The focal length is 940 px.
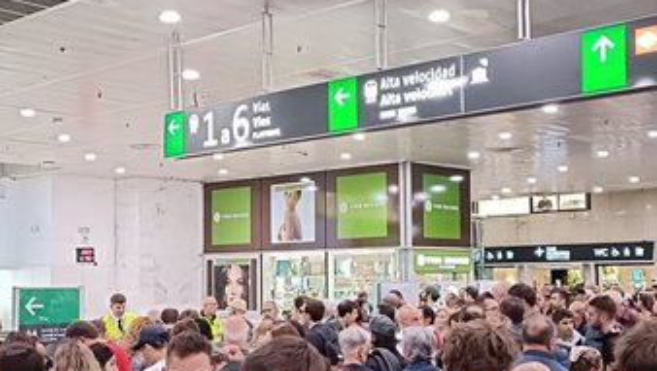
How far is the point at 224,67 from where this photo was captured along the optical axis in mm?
10654

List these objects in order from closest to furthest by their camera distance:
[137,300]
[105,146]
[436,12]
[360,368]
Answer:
[360,368] < [436,12] < [105,146] < [137,300]

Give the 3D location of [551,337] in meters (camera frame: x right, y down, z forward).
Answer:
(1.36, 0.93, 5.83)

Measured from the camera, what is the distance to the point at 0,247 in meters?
20.0

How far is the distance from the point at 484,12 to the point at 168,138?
10.4 feet

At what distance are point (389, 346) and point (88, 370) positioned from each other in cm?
284

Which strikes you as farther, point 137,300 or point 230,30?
point 137,300

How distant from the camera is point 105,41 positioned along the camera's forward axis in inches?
369

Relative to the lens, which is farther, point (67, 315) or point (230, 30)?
point (67, 315)

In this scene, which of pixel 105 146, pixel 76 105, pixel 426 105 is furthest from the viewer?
pixel 105 146

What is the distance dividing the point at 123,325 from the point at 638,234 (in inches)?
695

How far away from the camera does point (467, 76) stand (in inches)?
272

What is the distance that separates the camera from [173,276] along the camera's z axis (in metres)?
21.7

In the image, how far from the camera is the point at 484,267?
2953 centimetres

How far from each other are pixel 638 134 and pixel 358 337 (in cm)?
1097

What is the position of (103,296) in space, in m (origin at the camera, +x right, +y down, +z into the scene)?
(-5.01, 2.47, 20.73)

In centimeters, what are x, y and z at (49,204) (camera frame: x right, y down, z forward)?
(-603, 42, 2008)

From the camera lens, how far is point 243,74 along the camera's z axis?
1109 cm

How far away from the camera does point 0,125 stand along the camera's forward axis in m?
14.3

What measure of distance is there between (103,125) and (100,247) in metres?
7.24

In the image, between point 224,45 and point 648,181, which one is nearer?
point 224,45

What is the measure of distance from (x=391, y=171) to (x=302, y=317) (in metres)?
9.87

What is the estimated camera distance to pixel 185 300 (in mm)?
21962
